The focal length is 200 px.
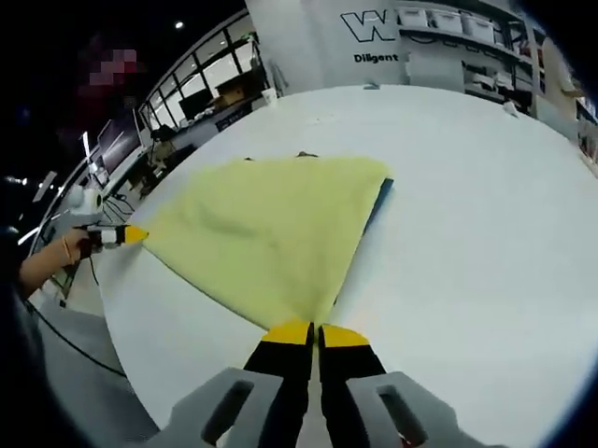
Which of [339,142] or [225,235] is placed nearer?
[225,235]

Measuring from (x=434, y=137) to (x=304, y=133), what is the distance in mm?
261

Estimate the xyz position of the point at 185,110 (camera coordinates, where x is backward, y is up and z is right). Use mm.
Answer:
(-1954, 1730, -1744)

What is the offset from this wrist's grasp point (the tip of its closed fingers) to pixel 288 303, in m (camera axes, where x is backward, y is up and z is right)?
(-0.008, 0.005, -0.027)

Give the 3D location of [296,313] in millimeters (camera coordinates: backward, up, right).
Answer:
(-129, -55, -9)

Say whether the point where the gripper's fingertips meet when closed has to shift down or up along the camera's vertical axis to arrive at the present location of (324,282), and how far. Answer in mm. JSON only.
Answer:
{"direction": "up", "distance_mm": 21}

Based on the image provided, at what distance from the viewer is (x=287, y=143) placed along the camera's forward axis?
0.358 m

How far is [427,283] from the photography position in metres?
0.124

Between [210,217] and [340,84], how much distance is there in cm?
263.3

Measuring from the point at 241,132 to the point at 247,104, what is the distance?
194.2cm

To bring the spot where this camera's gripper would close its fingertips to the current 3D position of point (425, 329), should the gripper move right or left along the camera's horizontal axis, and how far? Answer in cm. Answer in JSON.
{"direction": "right", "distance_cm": 6.6}

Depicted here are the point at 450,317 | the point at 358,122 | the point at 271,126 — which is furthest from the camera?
the point at 271,126

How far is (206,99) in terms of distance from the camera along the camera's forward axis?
2119 mm

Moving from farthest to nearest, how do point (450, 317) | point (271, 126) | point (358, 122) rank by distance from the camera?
1. point (271, 126)
2. point (358, 122)
3. point (450, 317)

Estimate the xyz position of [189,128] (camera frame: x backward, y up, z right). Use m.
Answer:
(-1.862, 1.316, -1.503)

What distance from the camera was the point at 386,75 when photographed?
1.685 meters

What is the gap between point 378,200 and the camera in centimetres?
19.2

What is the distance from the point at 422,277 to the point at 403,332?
0.045 m

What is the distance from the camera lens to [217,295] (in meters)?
0.158

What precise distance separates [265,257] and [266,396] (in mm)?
129

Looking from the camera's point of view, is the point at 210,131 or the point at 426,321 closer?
the point at 426,321

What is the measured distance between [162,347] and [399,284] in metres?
0.228

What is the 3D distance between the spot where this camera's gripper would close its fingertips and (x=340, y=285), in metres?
0.023

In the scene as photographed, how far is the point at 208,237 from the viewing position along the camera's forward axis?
0.213 m

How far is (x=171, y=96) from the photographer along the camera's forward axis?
10.571 feet

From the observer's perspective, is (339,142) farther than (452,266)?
Yes

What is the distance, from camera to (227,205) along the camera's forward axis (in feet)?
0.739
